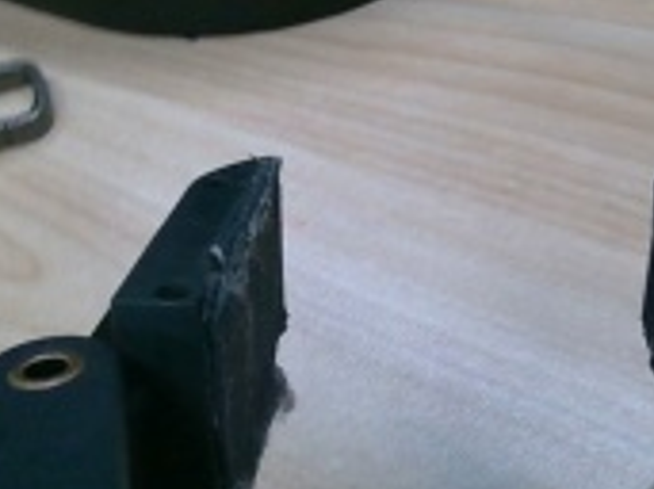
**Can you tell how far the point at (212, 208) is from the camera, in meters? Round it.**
0.09

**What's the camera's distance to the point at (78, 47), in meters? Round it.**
0.20

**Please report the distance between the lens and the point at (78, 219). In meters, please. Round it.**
0.17

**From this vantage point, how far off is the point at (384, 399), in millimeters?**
137

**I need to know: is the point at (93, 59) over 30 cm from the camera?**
Nope

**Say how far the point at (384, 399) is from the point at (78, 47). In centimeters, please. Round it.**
11

